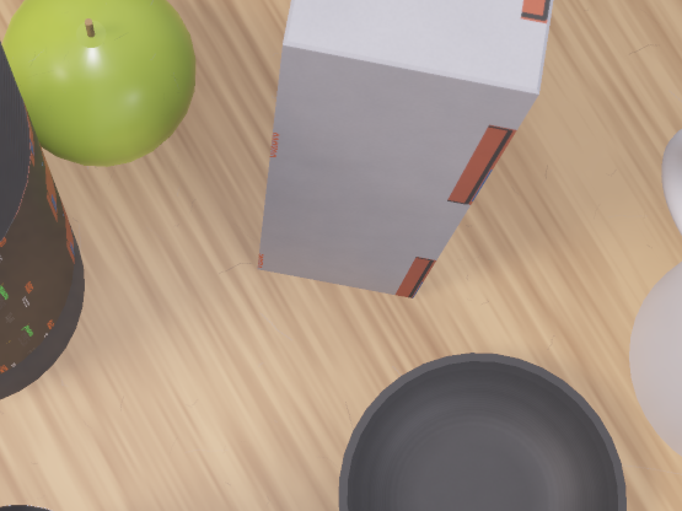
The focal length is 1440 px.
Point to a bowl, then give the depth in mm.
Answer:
[482, 499], 510 mm

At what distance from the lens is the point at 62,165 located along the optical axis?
53.1cm

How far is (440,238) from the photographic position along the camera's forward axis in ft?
1.468

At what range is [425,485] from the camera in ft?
1.671

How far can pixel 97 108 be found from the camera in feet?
1.572

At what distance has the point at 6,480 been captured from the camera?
0.502 m

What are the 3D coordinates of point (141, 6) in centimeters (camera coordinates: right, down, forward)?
(-6.7, -8.3, 48.7)

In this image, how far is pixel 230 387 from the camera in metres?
0.516

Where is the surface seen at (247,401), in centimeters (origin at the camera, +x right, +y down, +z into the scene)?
(-3.3, 5.2, 51.6)

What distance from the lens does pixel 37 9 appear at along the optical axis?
48.4cm

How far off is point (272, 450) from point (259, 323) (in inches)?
1.82

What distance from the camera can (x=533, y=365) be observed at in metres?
0.505
